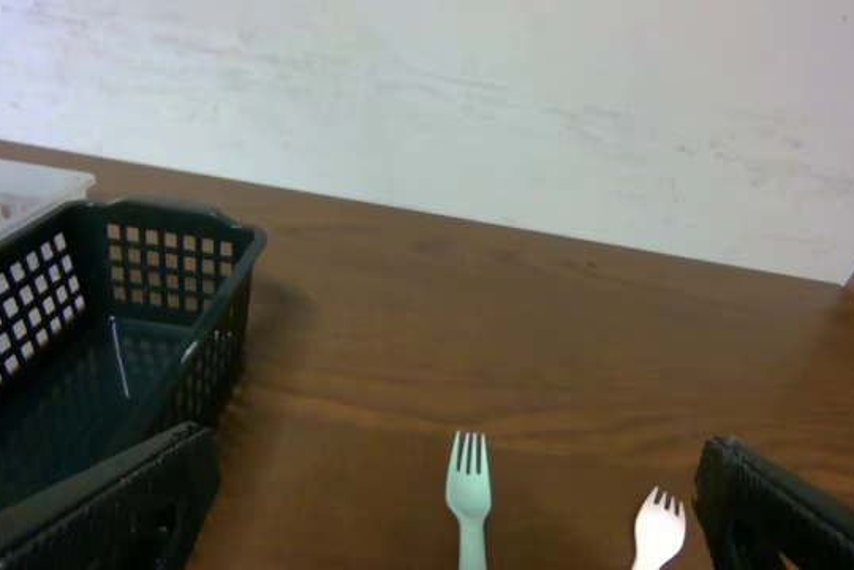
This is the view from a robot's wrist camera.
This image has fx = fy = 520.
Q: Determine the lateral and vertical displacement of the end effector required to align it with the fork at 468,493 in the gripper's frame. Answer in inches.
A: 0.3 in right, 6.1 in down
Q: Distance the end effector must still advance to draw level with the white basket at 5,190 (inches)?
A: 10.1 in
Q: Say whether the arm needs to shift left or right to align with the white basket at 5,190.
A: left
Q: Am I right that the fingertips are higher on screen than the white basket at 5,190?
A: no
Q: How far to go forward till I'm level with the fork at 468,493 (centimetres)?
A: 14.1 cm
